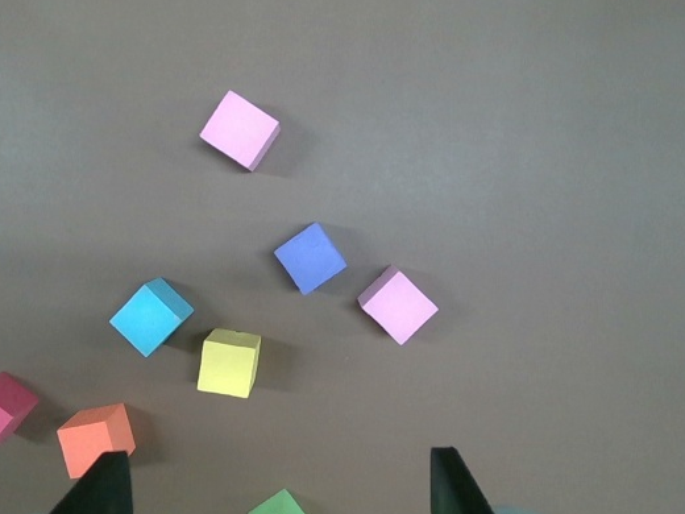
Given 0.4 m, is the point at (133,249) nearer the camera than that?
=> Nope
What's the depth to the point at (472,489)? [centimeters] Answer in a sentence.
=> Looking through the camera, the point at (472,489) is about 12.3 cm away.
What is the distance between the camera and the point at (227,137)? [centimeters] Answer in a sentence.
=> The camera sees the point at (227,137) at a depth of 54.2 cm.
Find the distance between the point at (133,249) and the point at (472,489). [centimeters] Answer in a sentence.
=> The 3D distance between the point at (133,249) and the point at (472,489) comes to 56.7 cm.
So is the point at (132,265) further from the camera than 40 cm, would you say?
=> Yep
